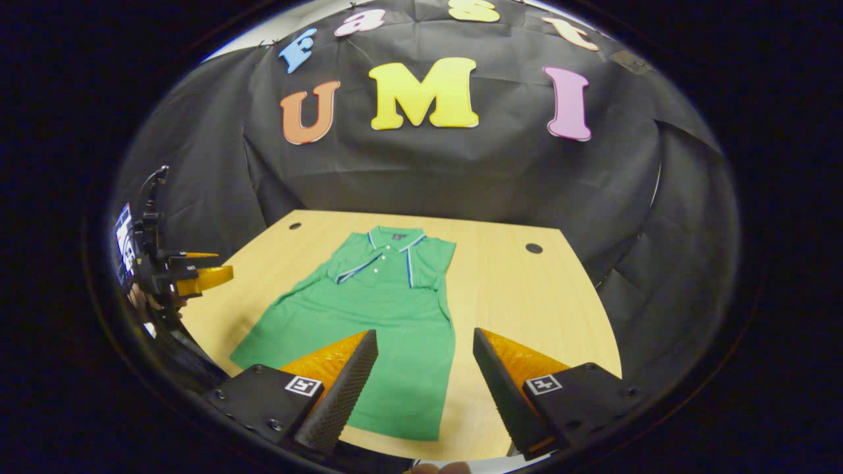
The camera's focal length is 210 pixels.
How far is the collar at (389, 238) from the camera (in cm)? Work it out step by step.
True size ~ 15.5 cm
Edges: (368, 237), (420, 240)
Size in the image = sqrt((420 - 368)**2 + (240 - 237)**2) = 52 px
Distance from the camera = focal length * true size / size in the image = 210 * 15.5 / 52 = 62.6 cm
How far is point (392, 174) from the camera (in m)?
0.673
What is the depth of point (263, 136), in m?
0.644
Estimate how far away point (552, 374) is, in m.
0.064
